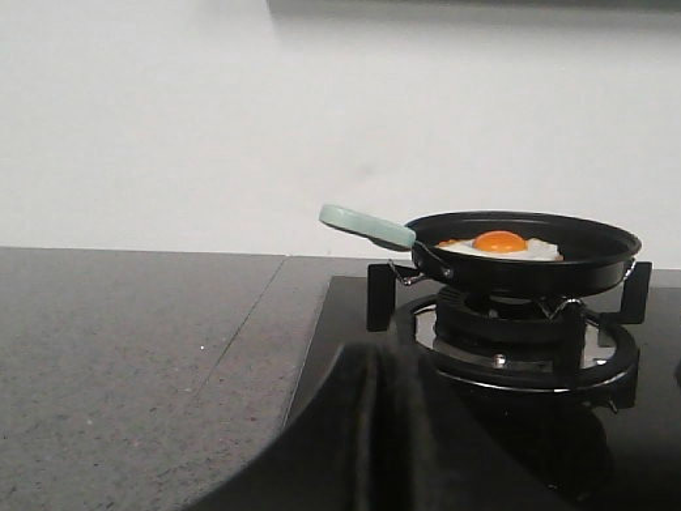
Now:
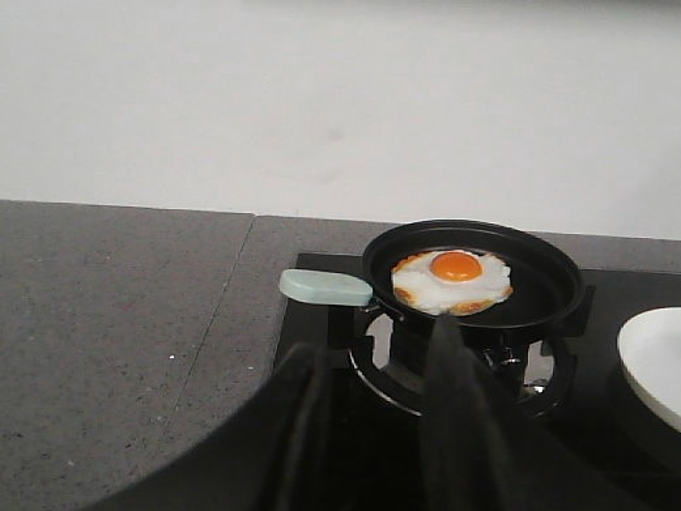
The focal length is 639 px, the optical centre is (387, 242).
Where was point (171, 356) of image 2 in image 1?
[202, 347]
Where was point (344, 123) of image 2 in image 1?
[375, 156]
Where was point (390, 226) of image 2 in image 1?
hidden
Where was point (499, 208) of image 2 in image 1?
hidden
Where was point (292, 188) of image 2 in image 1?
[324, 226]
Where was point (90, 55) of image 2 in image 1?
[133, 98]
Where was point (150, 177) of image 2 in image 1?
[184, 218]
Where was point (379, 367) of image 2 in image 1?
[425, 346]
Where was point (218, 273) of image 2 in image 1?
[250, 292]
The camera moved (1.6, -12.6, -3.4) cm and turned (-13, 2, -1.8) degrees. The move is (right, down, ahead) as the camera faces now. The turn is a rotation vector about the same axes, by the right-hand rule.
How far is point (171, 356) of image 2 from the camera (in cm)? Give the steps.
Match in image 1: (202, 347)
Lens distortion: small
Without the rotation = (202, 347) rotated by (13, -2, 1.8) degrees = (179, 195)
Parallax in y = 195 - 356 = -161 px
Pixels from centre = 195 - 242 = -47 px
Depth = (focal length * move down - pixels from centre * move ahead) / parallax = (639 * (-12.6) - (-47) * (-3.4)) / (-161) = (-8051.4 - 159.8) / (-161) = -8211.2 / (-161) = 51.0 cm
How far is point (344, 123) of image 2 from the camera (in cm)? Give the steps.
Match in image 1: (375, 156)
Lens distortion: small
Without the rotation = (375, 156) rotated by (13, -2, 1.8) degrees = (356, 0)
Parallax in y = 0 - 123 = -123 px
Pixels from centre = 0 - 242 = -242 px
Depth = (focal length * move down - pixels from centre * move ahead) / parallax = (639 * (-12.6) - (-242) * (-3.4)) / (-123) = (-8051.4 - 822.8) / (-123) = -8874.2 / (-123) = 72.1 cm
